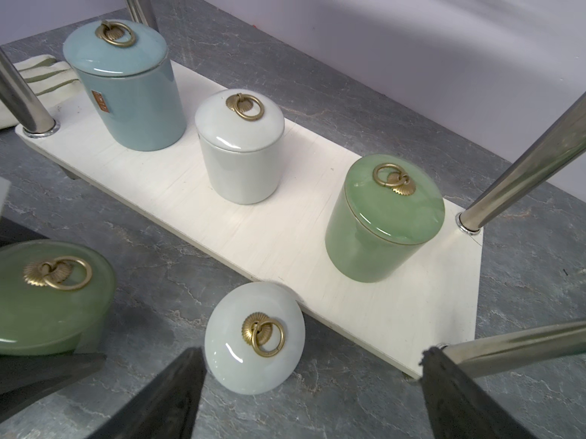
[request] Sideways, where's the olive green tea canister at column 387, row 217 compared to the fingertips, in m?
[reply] 0.053 metres right.
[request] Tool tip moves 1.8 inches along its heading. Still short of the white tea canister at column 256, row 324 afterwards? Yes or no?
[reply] Yes.
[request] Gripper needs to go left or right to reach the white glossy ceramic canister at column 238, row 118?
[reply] Left.
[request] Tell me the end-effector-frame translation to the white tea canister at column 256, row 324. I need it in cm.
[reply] 4.0 centimetres left, 5.9 centimetres down, 7.1 centimetres forward.
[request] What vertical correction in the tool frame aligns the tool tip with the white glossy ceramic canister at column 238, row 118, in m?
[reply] 0.065 metres up.
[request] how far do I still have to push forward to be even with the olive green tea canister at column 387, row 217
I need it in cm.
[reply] 9.9 centimetres.
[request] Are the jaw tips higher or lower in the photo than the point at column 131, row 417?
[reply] Higher.
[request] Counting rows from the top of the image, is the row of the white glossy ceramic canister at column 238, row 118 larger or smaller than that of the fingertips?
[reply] Smaller.
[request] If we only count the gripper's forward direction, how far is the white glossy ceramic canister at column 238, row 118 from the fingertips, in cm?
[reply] 15.5 centimetres.
